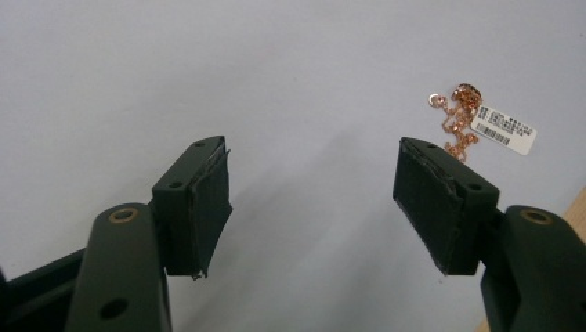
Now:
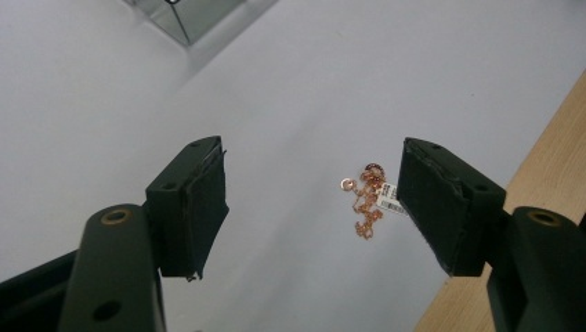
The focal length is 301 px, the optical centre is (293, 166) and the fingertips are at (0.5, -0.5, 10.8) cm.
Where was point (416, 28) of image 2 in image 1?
out of view
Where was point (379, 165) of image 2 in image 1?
[473, 86]
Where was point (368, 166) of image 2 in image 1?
[460, 86]
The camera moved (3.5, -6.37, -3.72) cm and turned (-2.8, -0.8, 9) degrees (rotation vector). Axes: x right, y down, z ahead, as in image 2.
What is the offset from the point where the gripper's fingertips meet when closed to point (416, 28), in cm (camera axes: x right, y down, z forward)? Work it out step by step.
Match in image 1: out of view, so can't triangulate
Depth ≈ 23.0 cm
Right of the camera = (x - centre x) * depth / focal length = (416 - 293) * 23.0 / 301 = 9.4 cm
Down from the camera = (y - centre y) * depth / focal length = (28 - 166) * 23.0 / 301 = -10.5 cm
From the fingertips = (right, down, depth) - fingertips = (9.4, -10.5, 23.0) - (0.5, -0.5, 10.8) = (8.9, -10.0, 12.2) cm
Would closing now pinch that exact spot? no
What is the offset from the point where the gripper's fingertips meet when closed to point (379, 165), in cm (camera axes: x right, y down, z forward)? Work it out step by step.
Match in image 1: (473, 86)
Lens distortion: small
With the camera's turn undone = (473, 86) rotated by (2.8, 0.8, -9) degrees = (465, 41)
Shift in y = 41 - 165 = -124 px
Pixels from centre = 41 - 166 = -125 px
Depth = (focal length * move down - pixels from centre * move ahead) / shift = (301 * (-6.37) - (-125) * (-3.72)) / (-124) = (-1917.37 - 465) / (-124) = -2382.37 / (-124) = 19.2 cm
Right of the camera = (x - centre x) * depth / focal length = (379 - 293) * 19.2 / 301 = 5.5 cm
Down from the camera = (y - centre y) * depth / focal length = (165 - 166) * 19.2 / 301 = -0.1 cm
From the fingertips = (right, down, depth) - fingertips = (5.5, -0.1, 19.2) - (0.5, -0.5, 10.8) = (5.0, 0.4, 8.4) cm
Would closing now pinch that exact spot? no
